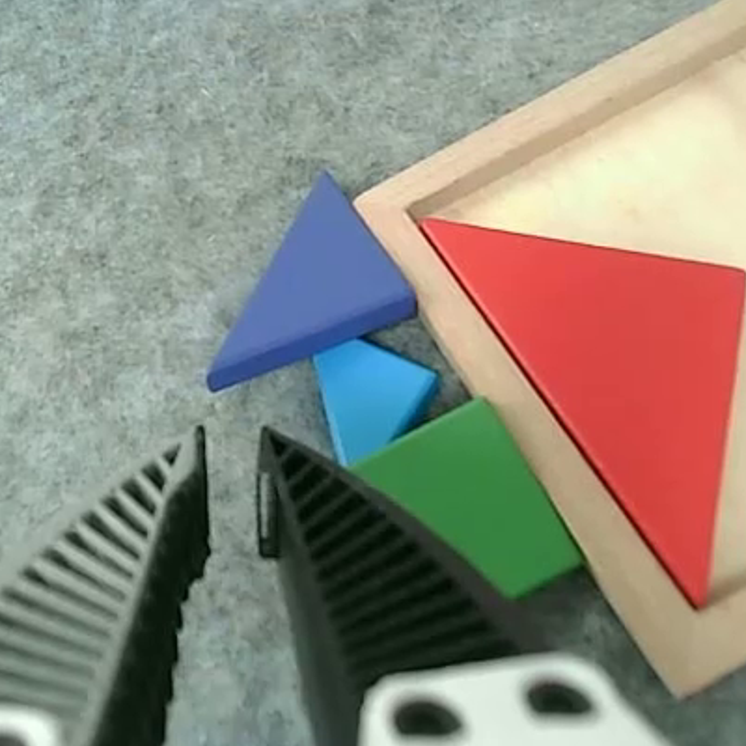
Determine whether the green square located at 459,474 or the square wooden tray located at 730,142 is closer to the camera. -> The green square
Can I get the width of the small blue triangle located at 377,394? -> Approx. 0.025 m
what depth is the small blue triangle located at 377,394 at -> Approx. 0.179 m
